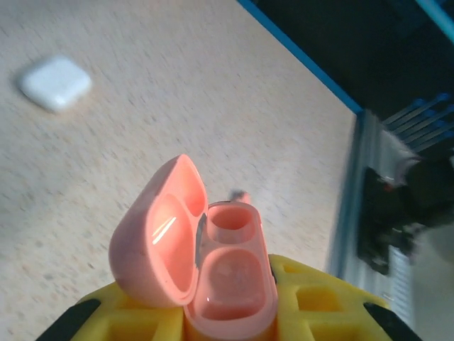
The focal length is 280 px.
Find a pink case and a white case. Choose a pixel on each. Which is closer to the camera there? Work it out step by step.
Pink case: pixel (230, 285), depth ≈ 6.8 cm
White case: pixel (56, 83), depth ≈ 25.7 cm
Comparison: 6.8 < 25.7
Closer: pink case
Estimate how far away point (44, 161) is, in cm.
24.1
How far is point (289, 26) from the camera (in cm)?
62.5
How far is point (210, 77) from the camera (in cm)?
41.2
